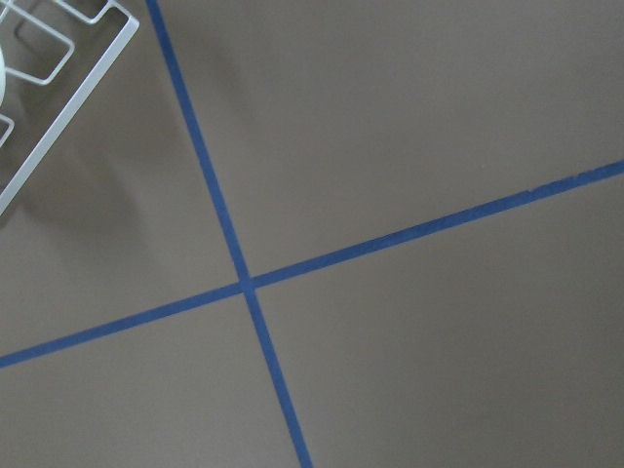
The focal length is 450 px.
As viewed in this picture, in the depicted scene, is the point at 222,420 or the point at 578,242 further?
the point at 222,420

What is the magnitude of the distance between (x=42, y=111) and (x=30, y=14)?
8.5cm

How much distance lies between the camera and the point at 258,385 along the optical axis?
0.376 meters

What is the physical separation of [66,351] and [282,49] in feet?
1.043

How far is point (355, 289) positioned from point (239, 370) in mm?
118

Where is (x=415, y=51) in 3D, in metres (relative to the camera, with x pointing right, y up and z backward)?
(0.080, 0.144, -0.352)

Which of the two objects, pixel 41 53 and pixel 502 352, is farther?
pixel 41 53

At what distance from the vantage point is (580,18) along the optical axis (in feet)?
1.100

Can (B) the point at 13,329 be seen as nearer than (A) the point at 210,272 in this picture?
No

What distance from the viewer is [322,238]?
0.366m

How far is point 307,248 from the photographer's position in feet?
1.205

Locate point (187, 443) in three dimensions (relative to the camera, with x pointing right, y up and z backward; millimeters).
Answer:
(-106, -176, -385)

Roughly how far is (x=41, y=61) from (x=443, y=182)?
354mm

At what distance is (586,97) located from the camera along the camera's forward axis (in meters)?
0.336

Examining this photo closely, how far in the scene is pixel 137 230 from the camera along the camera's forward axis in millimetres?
386

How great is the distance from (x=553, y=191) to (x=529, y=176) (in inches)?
0.80

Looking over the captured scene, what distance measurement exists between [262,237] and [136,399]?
0.589 ft

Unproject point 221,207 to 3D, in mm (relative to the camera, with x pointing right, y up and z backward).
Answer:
(-75, 24, -376)

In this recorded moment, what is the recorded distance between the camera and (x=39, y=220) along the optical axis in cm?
39.8

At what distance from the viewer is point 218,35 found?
37.2 centimetres

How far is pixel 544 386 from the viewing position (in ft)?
1.138
